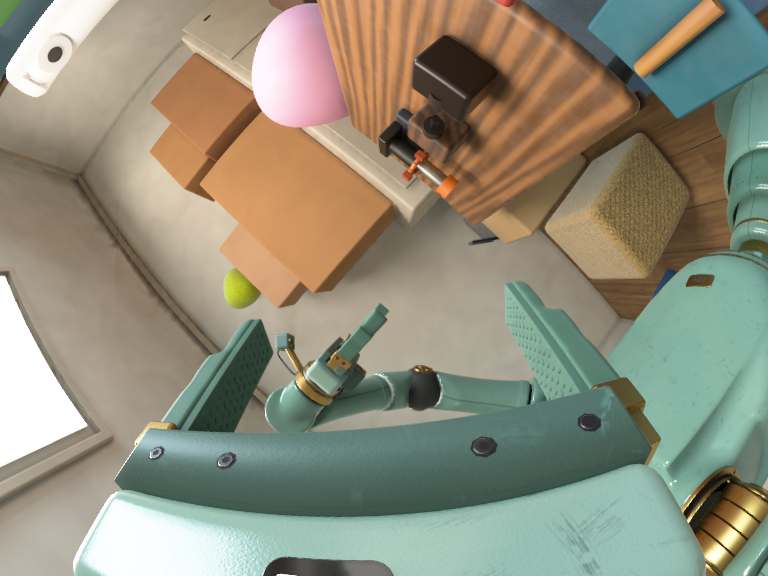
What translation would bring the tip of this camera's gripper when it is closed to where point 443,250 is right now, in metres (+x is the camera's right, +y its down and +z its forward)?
(0.507, -0.334, 2.722)

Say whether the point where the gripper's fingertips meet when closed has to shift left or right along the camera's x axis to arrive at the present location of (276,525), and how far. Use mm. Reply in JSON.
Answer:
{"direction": "left", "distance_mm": 16}

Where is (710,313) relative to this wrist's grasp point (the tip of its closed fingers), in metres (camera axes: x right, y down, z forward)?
(0.466, 0.021, 0.178)

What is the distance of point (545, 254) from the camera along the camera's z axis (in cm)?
284.5

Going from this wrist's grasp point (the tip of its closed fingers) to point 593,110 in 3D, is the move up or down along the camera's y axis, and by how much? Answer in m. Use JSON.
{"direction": "up", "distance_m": 0.317}

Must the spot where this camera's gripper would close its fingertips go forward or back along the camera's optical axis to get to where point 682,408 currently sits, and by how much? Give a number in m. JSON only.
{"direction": "forward", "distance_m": 0.141}

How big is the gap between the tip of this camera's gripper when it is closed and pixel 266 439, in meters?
0.09

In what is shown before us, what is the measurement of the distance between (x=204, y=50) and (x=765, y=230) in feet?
10.39

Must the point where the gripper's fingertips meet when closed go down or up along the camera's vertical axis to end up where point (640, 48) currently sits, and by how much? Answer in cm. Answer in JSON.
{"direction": "up", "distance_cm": 35.0}

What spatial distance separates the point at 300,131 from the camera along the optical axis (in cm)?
212.6

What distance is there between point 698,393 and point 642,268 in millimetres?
1041

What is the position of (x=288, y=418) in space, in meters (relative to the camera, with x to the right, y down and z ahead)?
(-0.142, 0.194, 0.471)

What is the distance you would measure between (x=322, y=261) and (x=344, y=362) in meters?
1.76

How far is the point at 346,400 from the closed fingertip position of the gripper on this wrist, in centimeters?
43.8

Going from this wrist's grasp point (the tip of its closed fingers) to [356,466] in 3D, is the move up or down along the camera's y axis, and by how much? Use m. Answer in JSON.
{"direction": "down", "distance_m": 0.017}

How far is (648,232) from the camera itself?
1.08m

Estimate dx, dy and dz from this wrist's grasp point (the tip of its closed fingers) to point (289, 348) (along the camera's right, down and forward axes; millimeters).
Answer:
(-145, 79, 358)

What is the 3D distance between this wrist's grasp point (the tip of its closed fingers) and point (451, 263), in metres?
2.79

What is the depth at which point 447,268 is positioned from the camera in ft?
9.44

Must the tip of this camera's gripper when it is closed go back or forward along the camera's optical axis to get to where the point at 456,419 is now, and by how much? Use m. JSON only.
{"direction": "back", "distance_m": 0.090}
